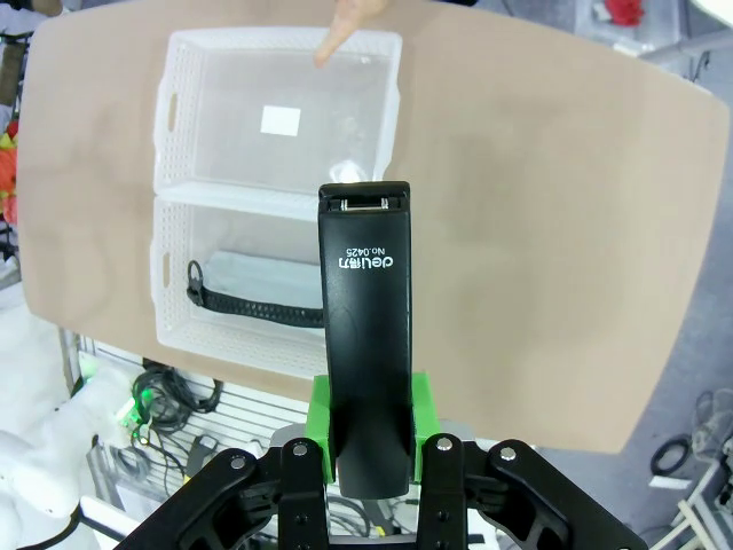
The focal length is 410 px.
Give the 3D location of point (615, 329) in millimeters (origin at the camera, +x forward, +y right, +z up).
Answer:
(529, 359, -68)

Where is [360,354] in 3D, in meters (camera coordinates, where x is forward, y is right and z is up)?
(0.120, -0.002, -0.021)

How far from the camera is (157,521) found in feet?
0.248

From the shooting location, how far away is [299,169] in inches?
20.43

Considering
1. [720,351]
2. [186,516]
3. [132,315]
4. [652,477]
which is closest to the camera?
[186,516]

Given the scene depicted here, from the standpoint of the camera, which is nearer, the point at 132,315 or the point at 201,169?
the point at 201,169

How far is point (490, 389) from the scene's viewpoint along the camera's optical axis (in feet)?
1.907

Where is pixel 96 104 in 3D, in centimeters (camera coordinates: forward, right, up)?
(52.1, -43.5, 28.5)

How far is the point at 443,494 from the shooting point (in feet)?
0.285

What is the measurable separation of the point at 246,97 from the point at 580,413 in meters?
0.672

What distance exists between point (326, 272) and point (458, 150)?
42.6cm

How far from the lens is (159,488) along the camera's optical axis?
92.9 centimetres

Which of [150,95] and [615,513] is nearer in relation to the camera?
[150,95]

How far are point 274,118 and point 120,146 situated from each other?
0.262m

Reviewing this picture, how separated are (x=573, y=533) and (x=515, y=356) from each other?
0.517m

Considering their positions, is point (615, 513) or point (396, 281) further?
point (615, 513)

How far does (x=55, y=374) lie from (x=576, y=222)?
2283 millimetres

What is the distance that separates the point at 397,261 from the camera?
114 millimetres

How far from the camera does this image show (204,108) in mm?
506

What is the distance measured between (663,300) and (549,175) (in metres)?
0.263

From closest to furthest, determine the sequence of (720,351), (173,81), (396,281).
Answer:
(396,281), (173,81), (720,351)

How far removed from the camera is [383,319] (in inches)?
4.63

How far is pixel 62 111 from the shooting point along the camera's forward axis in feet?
1.740
